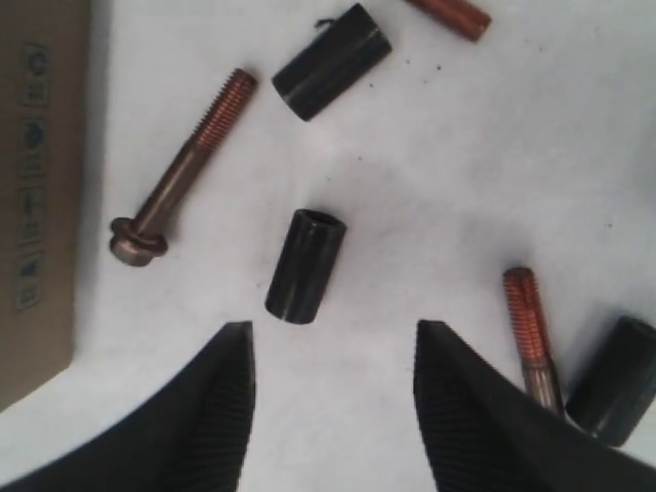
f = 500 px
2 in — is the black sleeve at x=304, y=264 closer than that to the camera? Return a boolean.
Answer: false
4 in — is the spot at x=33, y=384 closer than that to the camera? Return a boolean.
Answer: false
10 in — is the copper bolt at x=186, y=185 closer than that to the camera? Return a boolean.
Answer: true
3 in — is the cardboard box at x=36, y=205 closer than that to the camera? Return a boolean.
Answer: false
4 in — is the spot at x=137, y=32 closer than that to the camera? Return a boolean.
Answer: false
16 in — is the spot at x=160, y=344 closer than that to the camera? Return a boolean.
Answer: true
